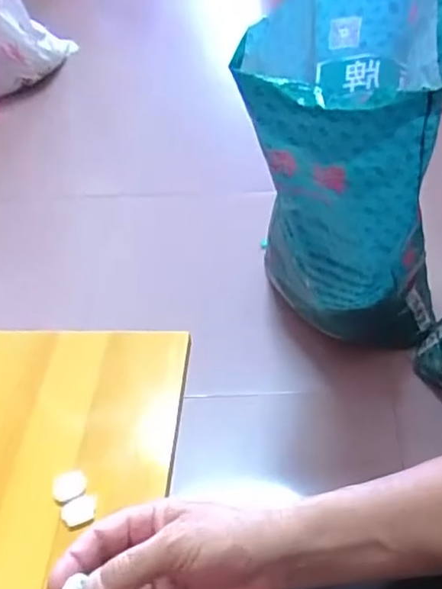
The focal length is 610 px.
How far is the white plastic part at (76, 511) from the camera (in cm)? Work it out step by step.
Edge pixels: (61, 520), (96, 502)
Actual size ≈ 2.9 cm
Apparent size = √((96 − 61)² + (520 − 502)²) = 39 px
Depth = focal length × actual size ÷ apparent size = 610 × 2.9 ÷ 39 = 45.4 cm
